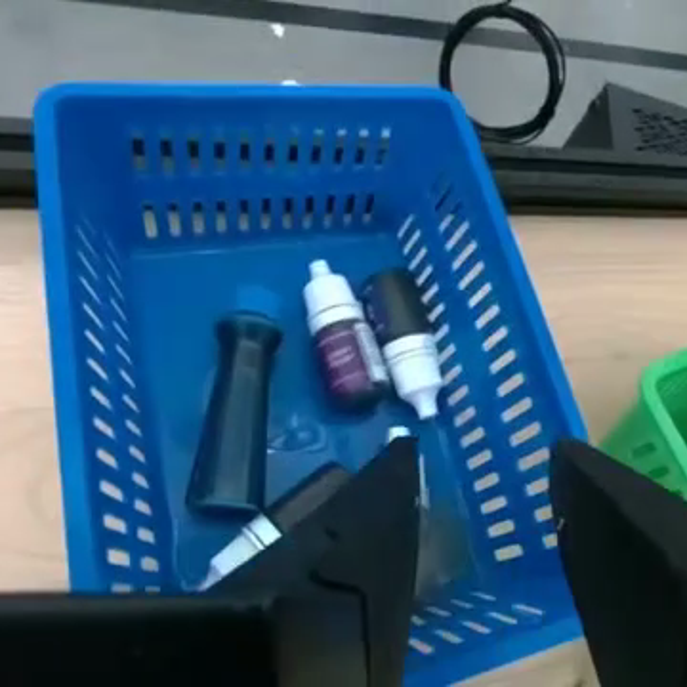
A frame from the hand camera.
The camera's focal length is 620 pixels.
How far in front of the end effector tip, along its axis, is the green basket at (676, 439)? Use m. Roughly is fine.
roughly 0.04 m
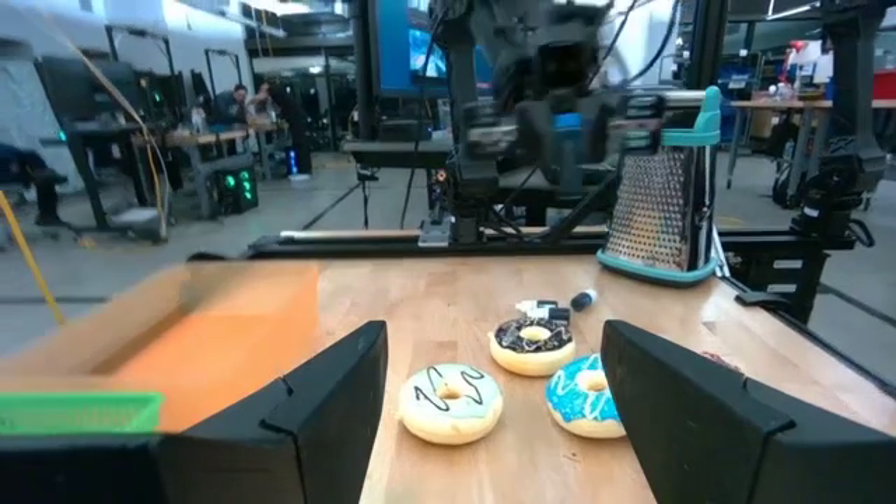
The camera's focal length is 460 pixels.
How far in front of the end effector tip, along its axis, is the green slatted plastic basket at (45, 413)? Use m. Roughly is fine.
roughly 0.17 m
